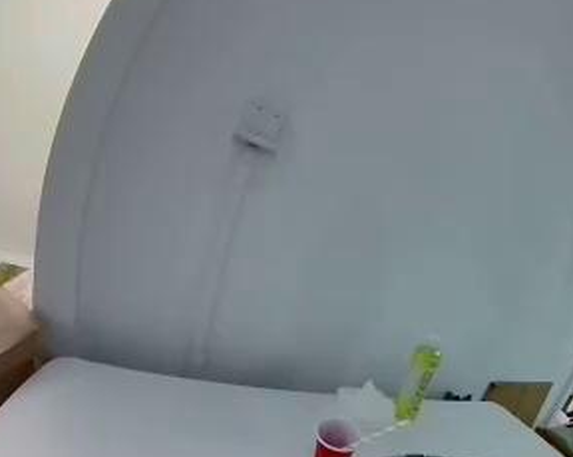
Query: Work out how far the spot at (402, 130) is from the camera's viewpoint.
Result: ~675 mm
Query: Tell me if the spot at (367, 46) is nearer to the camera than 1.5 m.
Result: Yes
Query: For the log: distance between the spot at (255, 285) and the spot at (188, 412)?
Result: ~283 mm
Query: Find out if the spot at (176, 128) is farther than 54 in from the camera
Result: No
